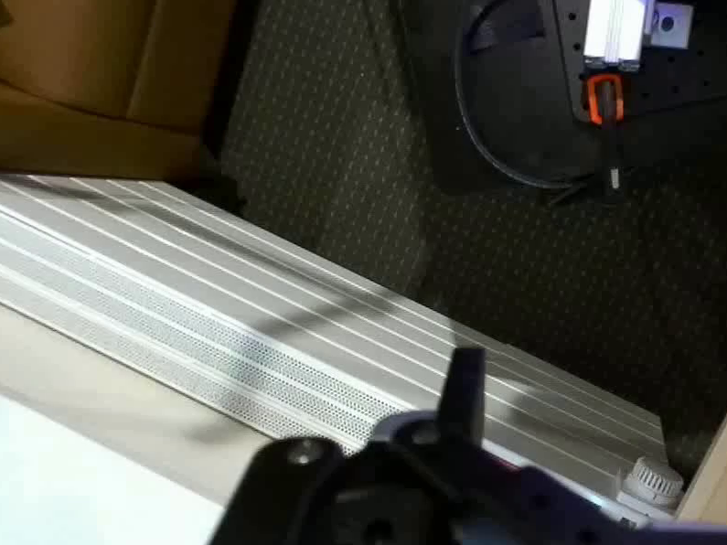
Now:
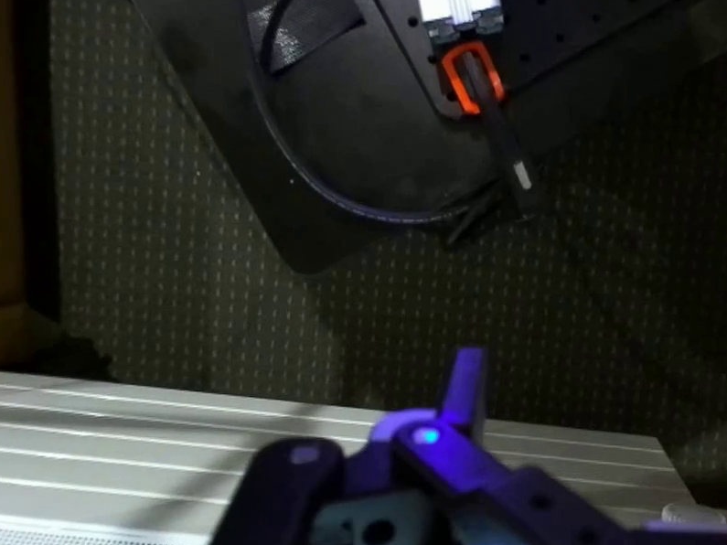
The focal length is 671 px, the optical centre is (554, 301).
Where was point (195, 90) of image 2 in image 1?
[415, 45]
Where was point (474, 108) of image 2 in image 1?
[598, 120]
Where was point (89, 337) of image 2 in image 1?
[235, 179]
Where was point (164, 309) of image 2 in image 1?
[300, 176]
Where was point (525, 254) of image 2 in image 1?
[605, 229]
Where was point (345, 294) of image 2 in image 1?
[446, 213]
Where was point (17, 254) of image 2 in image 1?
[207, 96]
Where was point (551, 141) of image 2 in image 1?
[645, 159]
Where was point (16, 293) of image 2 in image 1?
[197, 127]
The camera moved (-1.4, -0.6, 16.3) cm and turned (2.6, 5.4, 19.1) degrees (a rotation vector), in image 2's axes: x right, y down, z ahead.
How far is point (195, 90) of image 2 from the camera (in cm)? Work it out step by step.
In image 1: (415, 45)
Lens distortion: small
With the camera's turn undone = (415, 45) rotated by (-2.6, -5.4, -19.1) degrees = (278, 142)
Parallax in x = 278 - 195 = 83 px
Pixels from centre = 278 - 554 = -276 px
Depth = (focal length * move right - pixels from centre * move ahead) / parallax = (671 * (-1.4) - (-276) * 16.3) / 83 = (-939.4 - (-4498.8)) / 83 = 3559.4 / 83 = 42.9 cm
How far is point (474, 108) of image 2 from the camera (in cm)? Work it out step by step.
In image 1: (598, 120)
Lens distortion: small
With the camera's turn undone = (598, 120) rotated by (-2.6, -5.4, -19.1) degrees = (480, 157)
Parallax in y = 157 - 108 = 49 px
Pixels from centre = 157 - 301 = -144 px
Depth = (focal length * move down - pixels from centre * move ahead) / parallax = (671 * (-0.6) - (-144) * 16.3) / 49 = (-402.6 - (-2347.2)) / 49 = 1944.6 / 49 = 39.7 cm
